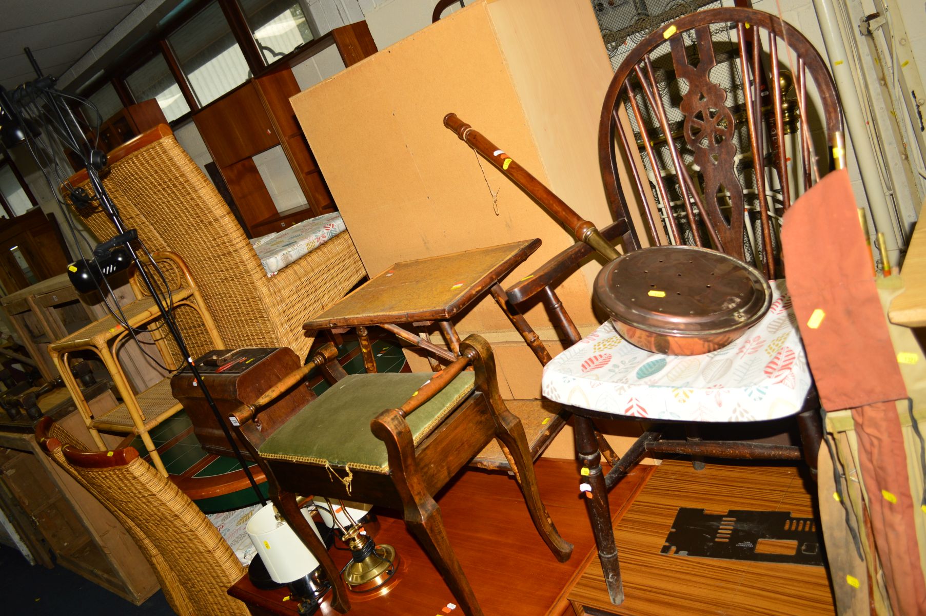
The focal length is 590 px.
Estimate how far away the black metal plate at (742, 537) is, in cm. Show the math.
Endpoints: (670, 530), (821, 540)
Real size ≈ 34.9 cm
Apparent size = √((821 - 670)² + (540 - 530)²) = 151 px
Depth = focal length · real size / apparent size = 590 · 34.9 / 151 = 136.4 cm
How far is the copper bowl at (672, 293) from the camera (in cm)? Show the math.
Endpoints: (594, 294), (771, 304)
Real size ≈ 32.8 cm
Apparent size = √((771 - 594)² + (304 - 294)²) = 177 px
Depth = focal length · real size / apparent size = 590 · 32.8 / 177 = 109.3 cm
